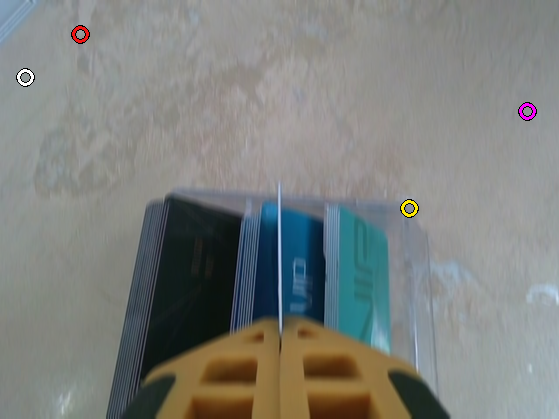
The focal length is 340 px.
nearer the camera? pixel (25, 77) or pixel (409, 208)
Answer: Pixel (409, 208).
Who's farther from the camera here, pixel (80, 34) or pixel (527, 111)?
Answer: Looks like pixel (80, 34).
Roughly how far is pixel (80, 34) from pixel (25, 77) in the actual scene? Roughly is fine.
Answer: About 0.06 meters.
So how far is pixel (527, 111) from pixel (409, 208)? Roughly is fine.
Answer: Roughly 0.09 meters.
